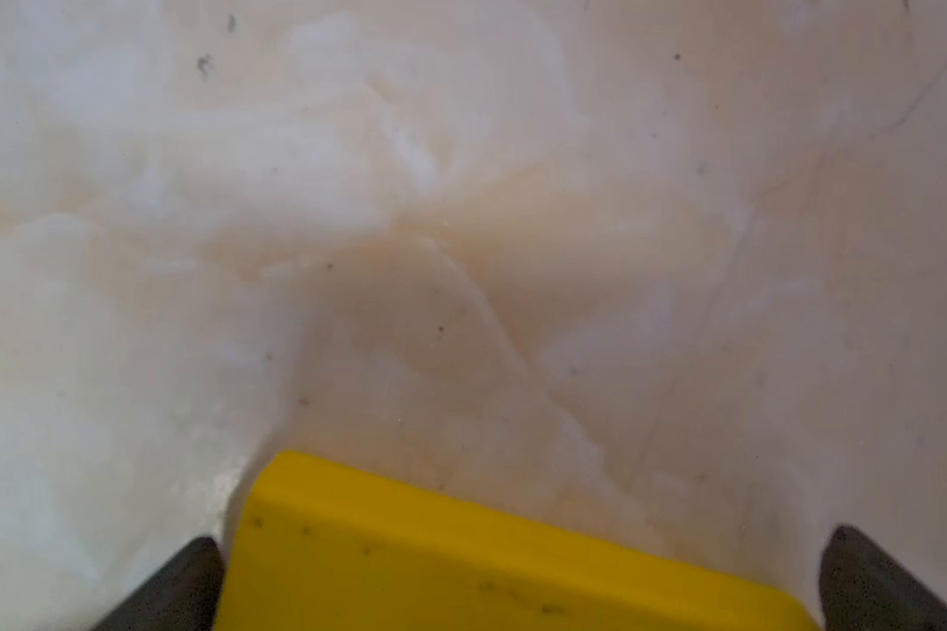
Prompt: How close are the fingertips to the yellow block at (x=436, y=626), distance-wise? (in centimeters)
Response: About 1.4 centimeters from the yellow block at (x=436, y=626).

